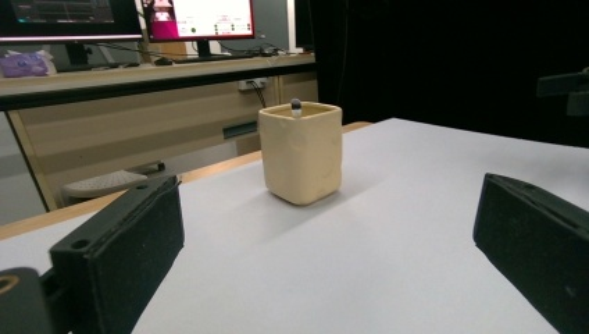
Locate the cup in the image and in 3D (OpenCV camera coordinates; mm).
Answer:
(302, 155), at (8, -13, 332)

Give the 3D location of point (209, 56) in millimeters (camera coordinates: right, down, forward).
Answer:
(-499, -643, 1748)

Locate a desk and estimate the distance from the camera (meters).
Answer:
(140, 105), 1.325 meters

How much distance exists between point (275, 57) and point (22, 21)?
1.08 metres

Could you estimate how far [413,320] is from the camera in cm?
20.8

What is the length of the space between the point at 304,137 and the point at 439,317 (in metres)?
0.20

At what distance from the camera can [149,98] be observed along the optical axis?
1337mm

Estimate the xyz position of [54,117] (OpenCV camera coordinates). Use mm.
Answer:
(-914, -188, 1138)

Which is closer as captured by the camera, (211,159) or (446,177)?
(446,177)

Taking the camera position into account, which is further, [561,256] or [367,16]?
[367,16]

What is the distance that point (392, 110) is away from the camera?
4.099 ft

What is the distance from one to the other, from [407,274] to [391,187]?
0.17 m

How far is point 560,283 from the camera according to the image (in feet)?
0.21

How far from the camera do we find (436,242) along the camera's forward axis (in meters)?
0.29

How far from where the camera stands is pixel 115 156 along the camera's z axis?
4.334ft

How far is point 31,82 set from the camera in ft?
3.41

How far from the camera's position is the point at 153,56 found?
5.611 ft

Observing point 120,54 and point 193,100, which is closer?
point 193,100

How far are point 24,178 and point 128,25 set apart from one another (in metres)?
0.85
